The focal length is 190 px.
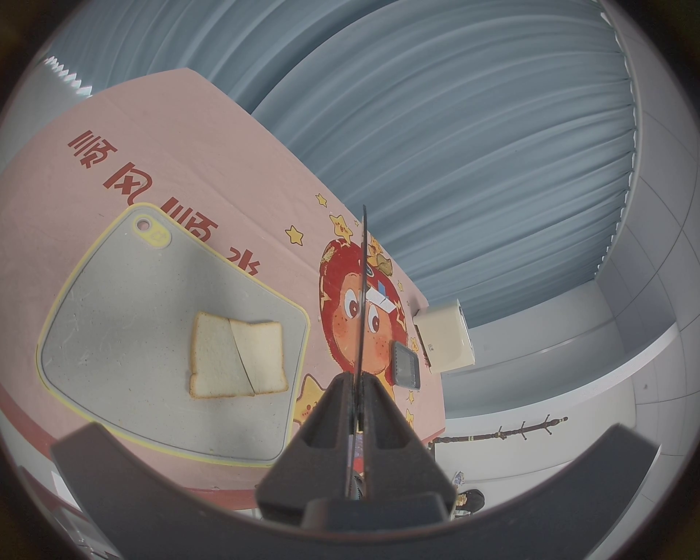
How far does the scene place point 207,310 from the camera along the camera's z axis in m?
0.158

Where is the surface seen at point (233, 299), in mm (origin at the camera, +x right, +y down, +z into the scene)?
(-125, 22, 186)

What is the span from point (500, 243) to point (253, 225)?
1592 mm

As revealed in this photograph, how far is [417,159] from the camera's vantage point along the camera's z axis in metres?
0.820

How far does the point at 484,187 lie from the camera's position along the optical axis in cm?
88.0

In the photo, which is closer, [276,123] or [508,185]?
[276,123]

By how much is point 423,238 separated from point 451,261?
358mm

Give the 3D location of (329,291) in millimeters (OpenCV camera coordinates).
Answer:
(-34, 22, 327)

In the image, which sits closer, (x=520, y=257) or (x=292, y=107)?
(x=292, y=107)

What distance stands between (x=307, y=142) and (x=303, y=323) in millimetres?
888

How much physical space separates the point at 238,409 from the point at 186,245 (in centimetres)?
17.4

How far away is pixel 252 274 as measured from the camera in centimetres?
21.8

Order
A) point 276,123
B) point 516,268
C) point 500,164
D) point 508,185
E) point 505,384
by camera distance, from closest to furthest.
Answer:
point 276,123, point 500,164, point 508,185, point 516,268, point 505,384

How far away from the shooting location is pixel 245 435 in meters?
0.138

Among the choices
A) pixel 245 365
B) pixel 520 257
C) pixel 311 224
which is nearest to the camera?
pixel 245 365

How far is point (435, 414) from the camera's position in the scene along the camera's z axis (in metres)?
0.526

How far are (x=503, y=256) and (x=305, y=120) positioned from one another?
5.437 ft

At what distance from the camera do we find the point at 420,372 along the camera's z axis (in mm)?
533

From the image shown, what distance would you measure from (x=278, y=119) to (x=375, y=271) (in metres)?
0.804

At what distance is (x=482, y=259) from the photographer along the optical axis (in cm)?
133.6

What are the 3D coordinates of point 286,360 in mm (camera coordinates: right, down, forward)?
(-76, 97, 210)

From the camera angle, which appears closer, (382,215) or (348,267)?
(348,267)

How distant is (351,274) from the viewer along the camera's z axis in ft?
1.332
